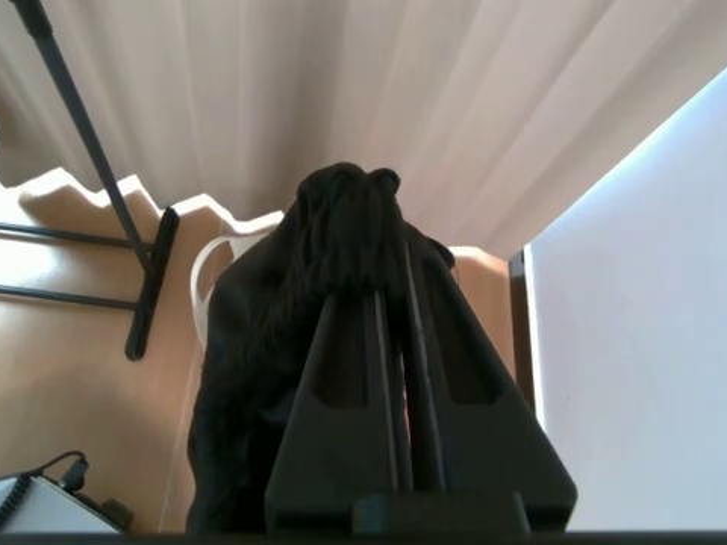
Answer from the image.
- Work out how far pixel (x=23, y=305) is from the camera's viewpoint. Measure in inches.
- 45.6 inches
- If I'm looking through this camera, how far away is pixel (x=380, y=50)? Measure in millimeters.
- 826 millimeters
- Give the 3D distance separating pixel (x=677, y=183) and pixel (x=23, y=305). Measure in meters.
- 1.435 meters
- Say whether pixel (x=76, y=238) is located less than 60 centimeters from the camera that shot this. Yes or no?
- No
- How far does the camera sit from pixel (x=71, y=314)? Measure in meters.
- 1.175 meters
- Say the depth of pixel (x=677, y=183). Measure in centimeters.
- 89.3 centimeters
